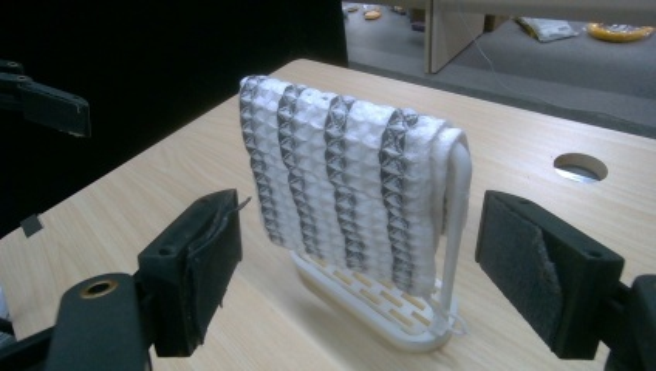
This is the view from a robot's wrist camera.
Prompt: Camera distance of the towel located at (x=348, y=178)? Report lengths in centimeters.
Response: 18.8 cm

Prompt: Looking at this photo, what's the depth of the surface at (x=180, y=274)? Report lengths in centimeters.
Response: 6.4 cm

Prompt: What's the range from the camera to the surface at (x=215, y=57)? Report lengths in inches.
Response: 47.9 in

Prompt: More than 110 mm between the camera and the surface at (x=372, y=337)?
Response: yes

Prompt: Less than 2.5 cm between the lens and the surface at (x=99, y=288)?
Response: no

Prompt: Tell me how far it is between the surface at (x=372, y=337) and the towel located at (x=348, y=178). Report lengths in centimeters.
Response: 16.1 cm

